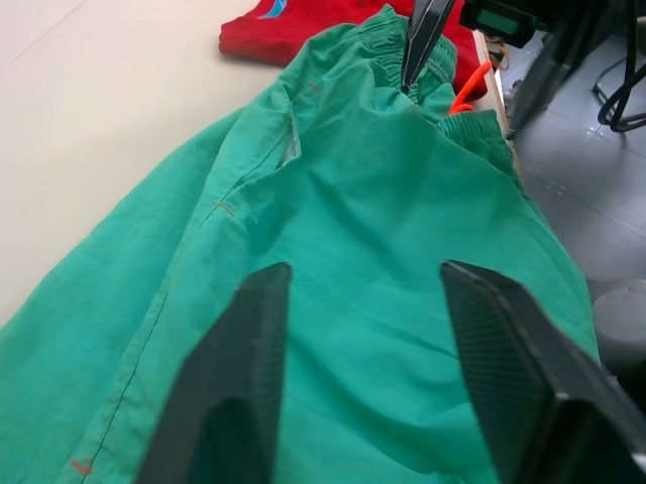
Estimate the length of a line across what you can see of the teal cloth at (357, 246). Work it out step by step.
True span: about 23.8 cm
Edges: (78, 246), (561, 246)
Span in pixels = 561 - 78 = 483 px
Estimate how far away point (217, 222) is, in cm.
16.2
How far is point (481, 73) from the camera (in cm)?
31.3
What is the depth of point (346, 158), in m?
0.223
